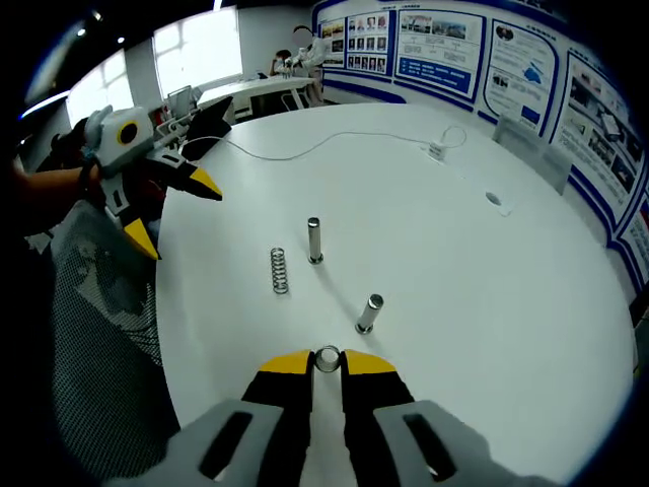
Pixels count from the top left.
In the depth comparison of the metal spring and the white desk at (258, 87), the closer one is the metal spring.
